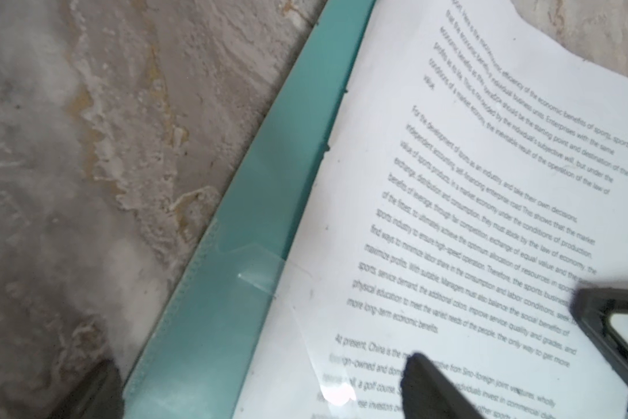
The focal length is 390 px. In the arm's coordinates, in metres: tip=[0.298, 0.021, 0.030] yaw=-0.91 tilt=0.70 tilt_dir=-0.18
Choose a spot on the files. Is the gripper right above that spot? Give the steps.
Files: pixel (466, 220)
Going straight down, the gripper lands at: (217, 343)
Offset right in the picture ≈ 0.112 m
Offset up in the picture ≈ 0.024 m
Picture right, in the arm's axes = (cos(yaw), sin(yaw)) = (cos(-0.91), sin(-0.91)) = (0.614, -0.790)
Picture up, in the arm's axes = (-sin(yaw), cos(yaw)) = (0.790, 0.614)
Move = offset right × picture right + offset up × picture up = 0.112 × (0.614, -0.790) + 0.024 × (0.790, 0.614) = (0.088, -0.074) m
Target = tip + move = (0.298, 0.021) + (0.088, -0.074) = (0.386, -0.053) m
Distance to move = √(0.088² + (-0.074)²) = 0.115 m
Lined up (within 0.02 m)? 0.115 ≥ 0.02, so no
